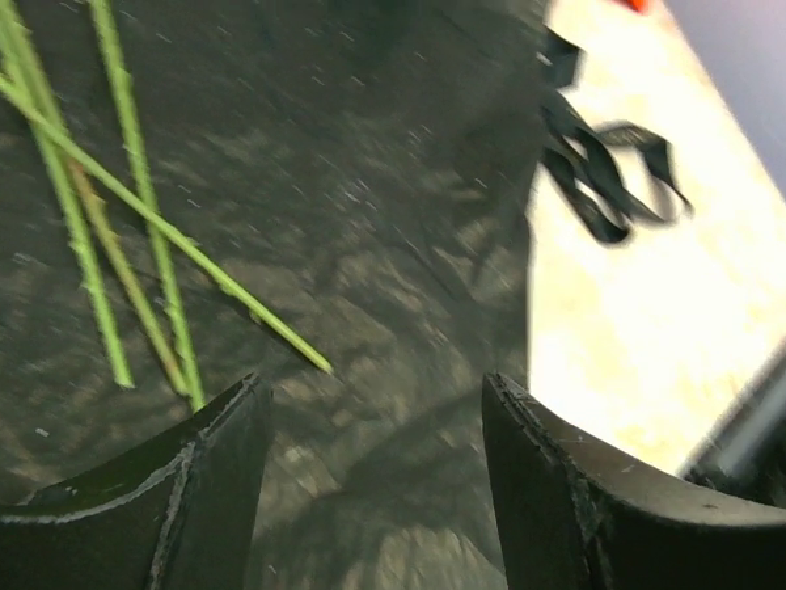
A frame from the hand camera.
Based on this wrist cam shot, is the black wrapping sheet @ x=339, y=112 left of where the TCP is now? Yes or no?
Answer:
Yes.
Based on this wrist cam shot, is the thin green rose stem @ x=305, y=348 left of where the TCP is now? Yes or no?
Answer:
Yes.
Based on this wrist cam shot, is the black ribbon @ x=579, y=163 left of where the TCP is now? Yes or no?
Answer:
No.
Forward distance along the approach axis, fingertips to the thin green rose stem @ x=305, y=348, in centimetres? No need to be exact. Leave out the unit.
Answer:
9
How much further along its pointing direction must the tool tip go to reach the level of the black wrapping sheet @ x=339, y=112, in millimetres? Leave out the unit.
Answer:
221
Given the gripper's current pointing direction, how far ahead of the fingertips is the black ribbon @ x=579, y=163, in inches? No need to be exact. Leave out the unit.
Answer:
11
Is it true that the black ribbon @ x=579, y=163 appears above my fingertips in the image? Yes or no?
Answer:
Yes.
